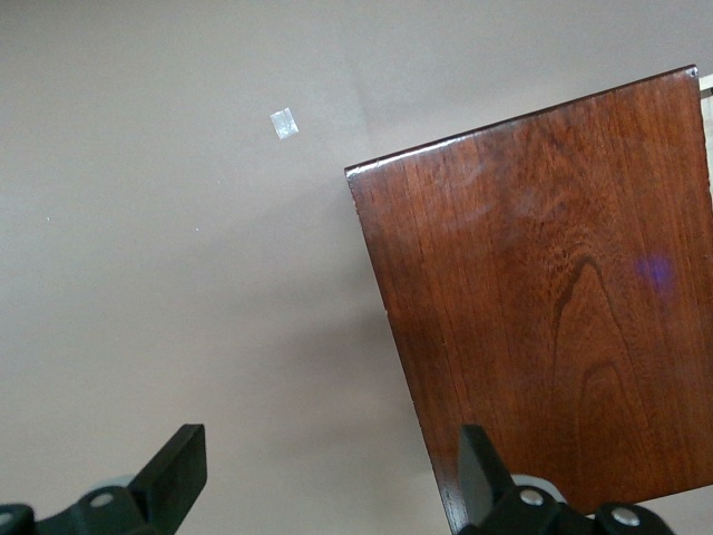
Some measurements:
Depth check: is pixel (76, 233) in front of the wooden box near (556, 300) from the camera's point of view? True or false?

False

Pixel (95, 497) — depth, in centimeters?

10.5 centimeters

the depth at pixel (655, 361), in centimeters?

34.3 centimeters

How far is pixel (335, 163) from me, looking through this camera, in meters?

0.510 meters

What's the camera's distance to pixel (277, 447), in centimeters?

59.2 centimeters

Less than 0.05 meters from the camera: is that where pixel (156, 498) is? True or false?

False

